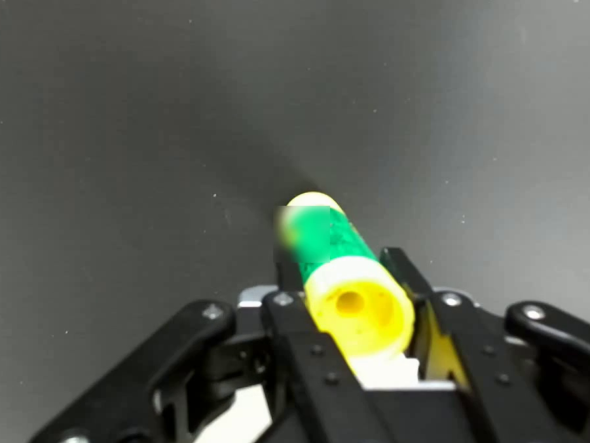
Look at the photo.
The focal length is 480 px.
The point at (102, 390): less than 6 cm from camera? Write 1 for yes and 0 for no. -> 0
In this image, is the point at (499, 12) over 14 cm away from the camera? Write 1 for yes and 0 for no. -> 1
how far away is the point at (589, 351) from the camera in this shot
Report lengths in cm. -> Roughly 11.0 cm from the viewpoint.
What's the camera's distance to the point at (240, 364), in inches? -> 4.6 in or so.
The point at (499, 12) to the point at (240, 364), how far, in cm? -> Around 20.0 cm.
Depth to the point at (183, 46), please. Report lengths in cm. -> 22.6 cm from the camera.
